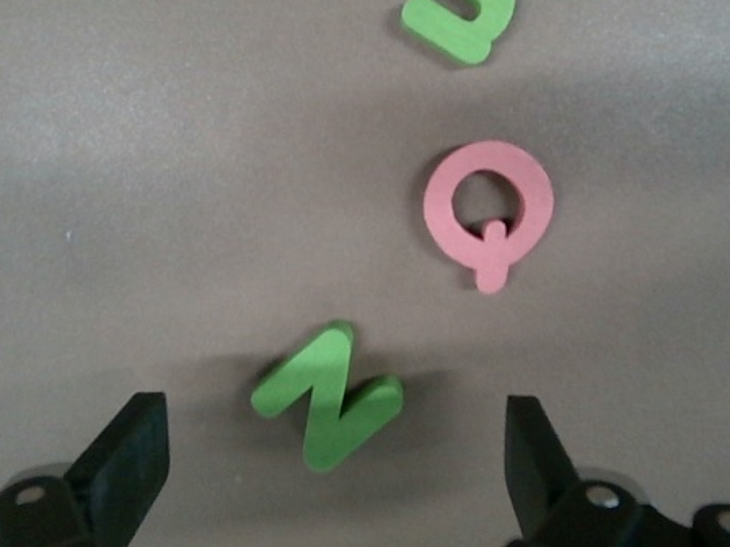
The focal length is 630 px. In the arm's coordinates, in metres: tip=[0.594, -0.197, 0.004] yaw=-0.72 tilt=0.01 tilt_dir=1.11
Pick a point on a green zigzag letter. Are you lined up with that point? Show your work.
Green zigzag letter: at (343, 425)
Spot straight below the gripper: (336, 430)
Offset right in the image ≈ 0.002 m
Offset up in the image ≈ 0.001 m
Image right, in the arm's axes = (cos(yaw), sin(yaw)) = (cos(-0.72), sin(-0.72)) = (0.752, -0.659)
Image up, in the arm's axes = (-sin(yaw), cos(yaw)) = (0.659, 0.752)
Move = offset right · image right + offset up · image up = 0.002 · (0.752, -0.659) + 0.001 · (0.659, 0.752) = (0.002, -0.001) m
Goal = tip + move = (0.594, -0.197) + (0.002, -0.001) = (0.596, -0.198) m
Distance to move = √(0.002² + (-0.001)²) = 0.002 m
Lined up (within 0.02 m)? 0.002 < 0.02, so yes
